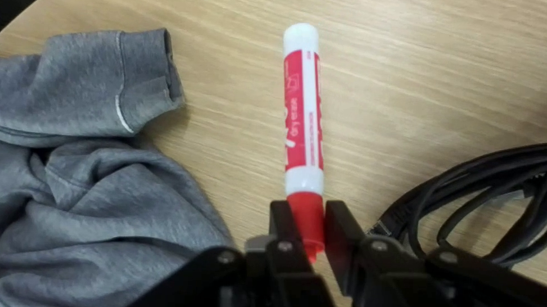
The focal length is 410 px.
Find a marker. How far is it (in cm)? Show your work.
Position in the image: (302, 99)
Edge pixels: (285, 143), (321, 142)
Size in pixels = sqrt((321 - 285)^2 + (143 - 142)^2) = 36 px
Physical size ≈ 1.5 cm
Distance from the camera = focal length * physical size / size in pixels = 410 * 1.5 / 36 = 17.1 cm
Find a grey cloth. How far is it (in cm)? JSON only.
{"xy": [97, 216], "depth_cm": 27.7}
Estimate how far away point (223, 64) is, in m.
0.332
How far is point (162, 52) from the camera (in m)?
0.329
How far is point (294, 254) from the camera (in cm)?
12.3
